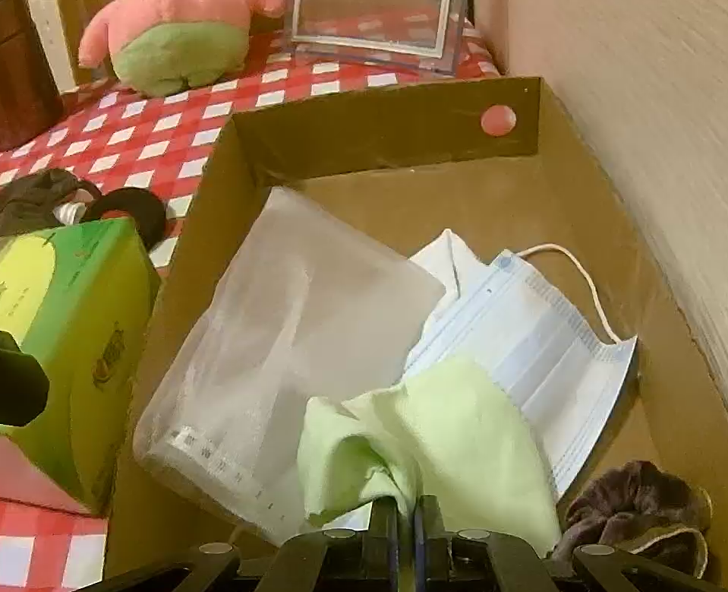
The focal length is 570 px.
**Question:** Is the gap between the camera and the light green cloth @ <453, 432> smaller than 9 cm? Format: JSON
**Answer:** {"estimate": false}

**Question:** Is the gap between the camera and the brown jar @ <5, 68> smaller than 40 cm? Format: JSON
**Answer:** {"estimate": false}

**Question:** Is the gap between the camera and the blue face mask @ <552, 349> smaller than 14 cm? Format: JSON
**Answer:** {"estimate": false}

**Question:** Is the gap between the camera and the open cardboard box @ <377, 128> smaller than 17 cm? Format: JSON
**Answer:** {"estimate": false}

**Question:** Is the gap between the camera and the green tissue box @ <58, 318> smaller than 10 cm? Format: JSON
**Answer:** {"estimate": false}

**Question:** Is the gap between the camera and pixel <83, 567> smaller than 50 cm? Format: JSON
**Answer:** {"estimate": true}

